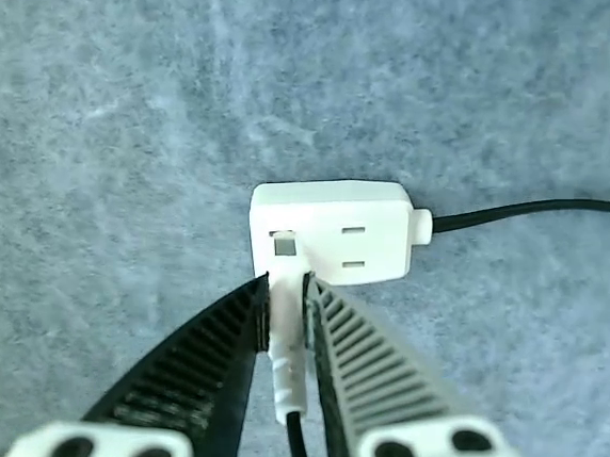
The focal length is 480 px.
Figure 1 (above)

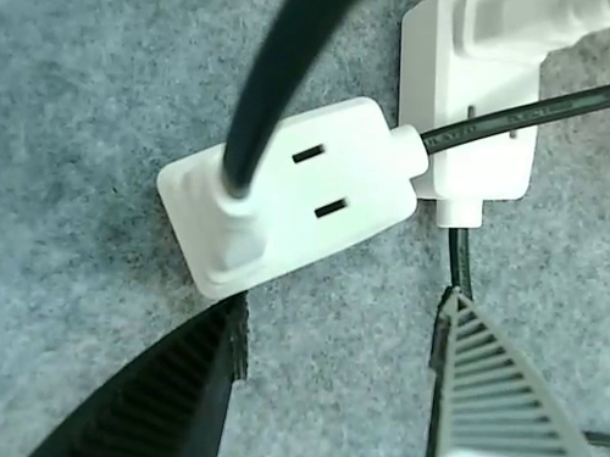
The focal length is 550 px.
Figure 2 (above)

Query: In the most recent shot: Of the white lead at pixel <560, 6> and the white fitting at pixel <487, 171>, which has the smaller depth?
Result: The white lead
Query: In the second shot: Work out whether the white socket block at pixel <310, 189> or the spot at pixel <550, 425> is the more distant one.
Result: The white socket block at pixel <310, 189>
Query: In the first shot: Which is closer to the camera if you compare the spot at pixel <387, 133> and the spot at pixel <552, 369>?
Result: The spot at pixel <387, 133>
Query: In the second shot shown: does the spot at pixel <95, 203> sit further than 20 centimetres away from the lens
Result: No
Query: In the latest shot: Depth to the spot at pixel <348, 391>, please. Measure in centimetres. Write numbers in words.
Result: Fourteen centimetres
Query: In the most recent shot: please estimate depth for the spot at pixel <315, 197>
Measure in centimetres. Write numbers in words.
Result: Eleven centimetres
